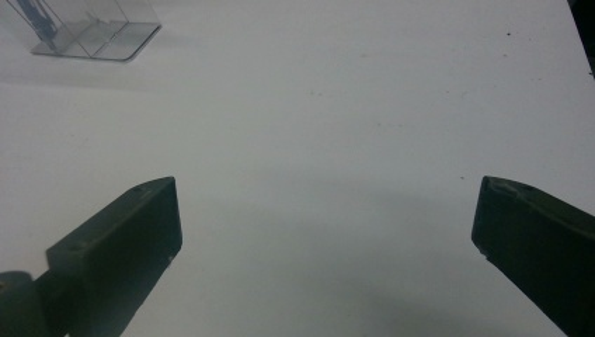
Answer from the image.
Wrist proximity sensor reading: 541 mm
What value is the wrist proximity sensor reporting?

The wrist proximity sensor is reporting 541 mm.

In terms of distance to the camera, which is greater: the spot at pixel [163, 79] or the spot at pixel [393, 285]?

The spot at pixel [163, 79].

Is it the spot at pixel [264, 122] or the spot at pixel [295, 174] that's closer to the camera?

The spot at pixel [295, 174].

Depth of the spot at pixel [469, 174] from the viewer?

159 mm.

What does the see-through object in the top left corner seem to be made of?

Clear plastic

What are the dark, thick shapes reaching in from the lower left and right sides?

They are the fingers of a gripper.

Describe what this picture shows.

A mostly empty white surface with a few small dark specks, a clear holder partly in view at the top left, and dark gripper fingers on either side.

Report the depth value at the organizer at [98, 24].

263 mm.

